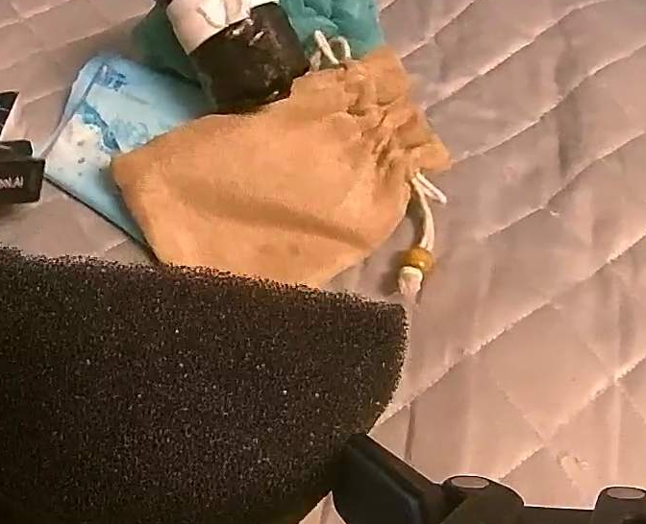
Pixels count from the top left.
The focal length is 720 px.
Comparing how far the spot at pixel 510,383 and the spot at pixel 29,48 are from the camera, the nearer is the spot at pixel 510,383.
Comparing how far the spot at pixel 88,313 and the spot at pixel 234,156 are from the camera, the nearer is the spot at pixel 88,313.
Comparing how far the spot at pixel 193,467 and the spot at pixel 630,407 are from the camera, the nearer is the spot at pixel 193,467.
